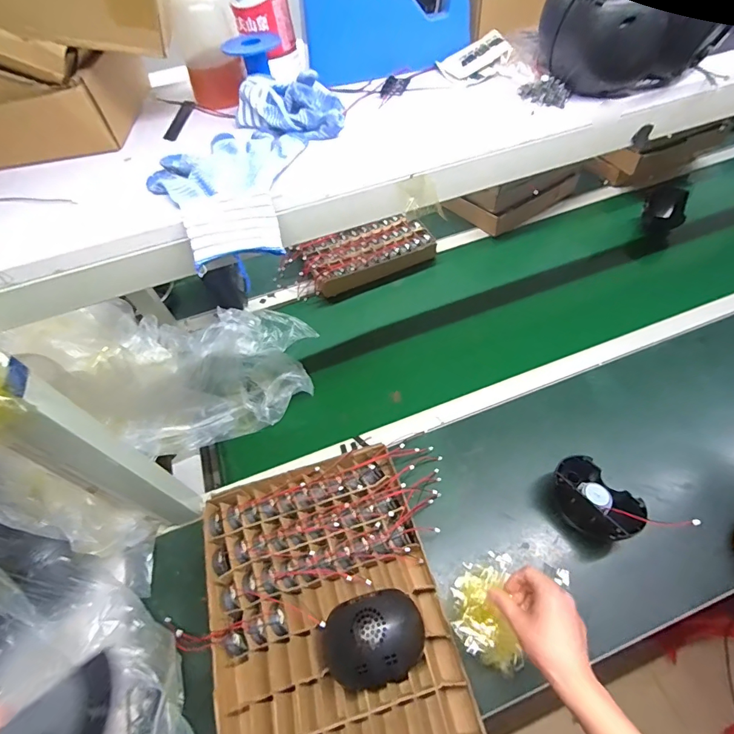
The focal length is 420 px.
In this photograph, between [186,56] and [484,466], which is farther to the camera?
[484,466]

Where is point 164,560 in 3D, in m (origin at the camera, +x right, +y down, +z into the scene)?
(-0.331, 0.316, 0.688)

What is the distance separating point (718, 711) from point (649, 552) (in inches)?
30.39

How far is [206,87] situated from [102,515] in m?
0.61

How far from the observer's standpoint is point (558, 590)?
46.6 centimetres

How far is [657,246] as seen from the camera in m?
1.05

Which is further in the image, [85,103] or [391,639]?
[391,639]

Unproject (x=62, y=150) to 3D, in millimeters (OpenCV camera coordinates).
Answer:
(-328, -233, 453)

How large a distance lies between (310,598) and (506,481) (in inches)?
14.28

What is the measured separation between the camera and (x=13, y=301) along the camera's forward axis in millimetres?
372

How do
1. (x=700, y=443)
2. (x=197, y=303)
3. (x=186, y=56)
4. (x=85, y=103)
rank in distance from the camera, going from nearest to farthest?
(x=85, y=103) < (x=186, y=56) < (x=700, y=443) < (x=197, y=303)

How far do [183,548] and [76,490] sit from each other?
19.0cm

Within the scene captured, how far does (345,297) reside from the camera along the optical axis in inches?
40.03

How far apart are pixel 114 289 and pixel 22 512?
41.4cm

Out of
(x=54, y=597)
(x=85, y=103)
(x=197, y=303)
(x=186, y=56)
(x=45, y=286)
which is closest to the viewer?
(x=45, y=286)

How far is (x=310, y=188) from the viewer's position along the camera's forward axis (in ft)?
1.28

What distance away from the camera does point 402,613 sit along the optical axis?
55.1cm

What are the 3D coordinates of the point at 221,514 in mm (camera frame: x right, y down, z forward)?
(-234, 238, 678)

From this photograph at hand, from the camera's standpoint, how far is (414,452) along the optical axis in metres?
0.72

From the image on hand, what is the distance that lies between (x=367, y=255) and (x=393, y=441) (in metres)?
0.48

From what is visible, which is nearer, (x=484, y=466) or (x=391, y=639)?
(x=391, y=639)

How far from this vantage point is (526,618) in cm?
46.0

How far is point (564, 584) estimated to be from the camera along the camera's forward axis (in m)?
0.61
